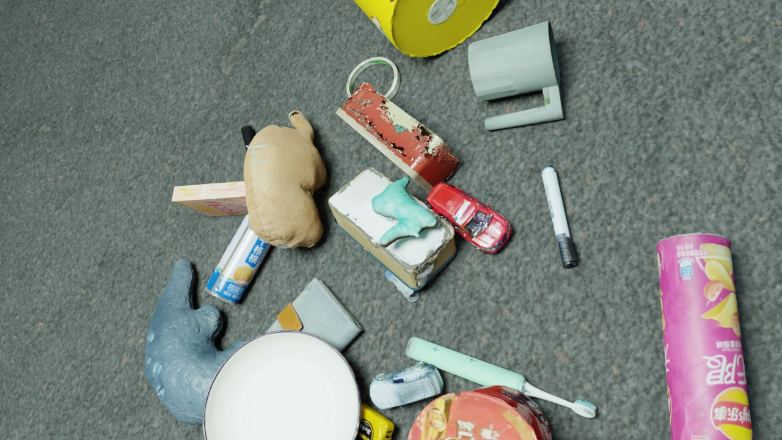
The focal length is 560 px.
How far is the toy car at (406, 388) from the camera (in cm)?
66.6
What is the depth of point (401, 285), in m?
0.716
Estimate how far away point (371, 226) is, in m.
0.702
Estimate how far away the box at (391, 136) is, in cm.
76.0
